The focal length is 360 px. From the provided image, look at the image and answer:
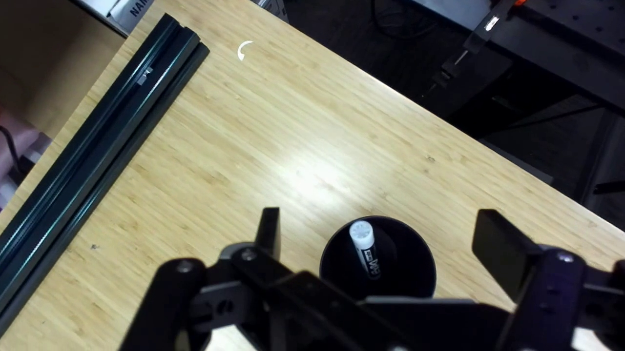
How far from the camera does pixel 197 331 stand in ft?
0.346

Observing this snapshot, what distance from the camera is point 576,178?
1.104 meters

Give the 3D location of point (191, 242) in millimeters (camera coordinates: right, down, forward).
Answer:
(-139, 75, 413)

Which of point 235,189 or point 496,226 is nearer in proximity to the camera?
point 496,226

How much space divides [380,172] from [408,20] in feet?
3.165

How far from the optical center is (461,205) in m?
0.385

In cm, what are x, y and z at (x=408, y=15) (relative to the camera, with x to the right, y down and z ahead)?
(31.7, -53.3, 117.9)

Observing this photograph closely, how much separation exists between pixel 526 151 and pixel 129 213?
113.5 cm

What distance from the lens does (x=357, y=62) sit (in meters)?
1.202

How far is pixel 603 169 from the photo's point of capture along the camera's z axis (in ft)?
3.506

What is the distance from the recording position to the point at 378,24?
3.833 ft

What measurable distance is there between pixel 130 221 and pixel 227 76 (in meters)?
0.206

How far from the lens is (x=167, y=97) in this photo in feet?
1.376

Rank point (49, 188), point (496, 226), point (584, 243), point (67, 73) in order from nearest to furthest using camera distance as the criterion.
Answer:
point (496, 226) < point (584, 243) < point (49, 188) < point (67, 73)

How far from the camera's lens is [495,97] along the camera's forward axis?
0.663m

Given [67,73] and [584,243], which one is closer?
[584,243]

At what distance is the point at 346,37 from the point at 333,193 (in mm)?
955

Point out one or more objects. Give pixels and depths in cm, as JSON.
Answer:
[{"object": "cup", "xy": [403, 259], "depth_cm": 32.3}, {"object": "marker", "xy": [367, 255], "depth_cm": 30.2}]
